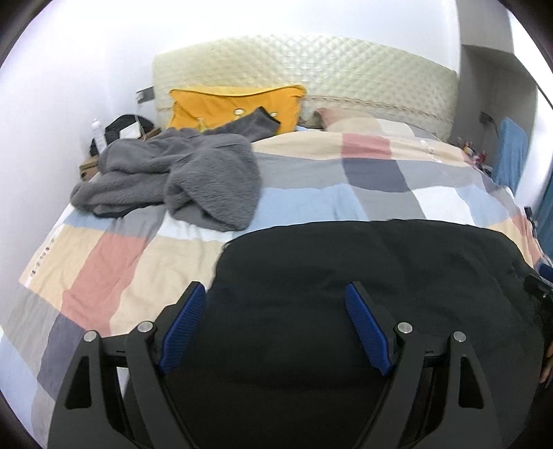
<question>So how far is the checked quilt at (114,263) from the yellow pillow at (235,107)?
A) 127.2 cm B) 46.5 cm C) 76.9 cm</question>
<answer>C)</answer>
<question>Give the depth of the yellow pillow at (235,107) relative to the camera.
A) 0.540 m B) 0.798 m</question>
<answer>B)</answer>
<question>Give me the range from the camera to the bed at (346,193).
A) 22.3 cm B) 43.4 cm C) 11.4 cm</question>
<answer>B)</answer>
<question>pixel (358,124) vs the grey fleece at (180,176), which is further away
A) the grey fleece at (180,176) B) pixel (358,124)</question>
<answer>B)</answer>
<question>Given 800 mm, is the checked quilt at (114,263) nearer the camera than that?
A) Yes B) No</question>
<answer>A)</answer>
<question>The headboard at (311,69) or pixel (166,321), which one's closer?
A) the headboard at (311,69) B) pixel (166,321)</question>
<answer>B)</answer>
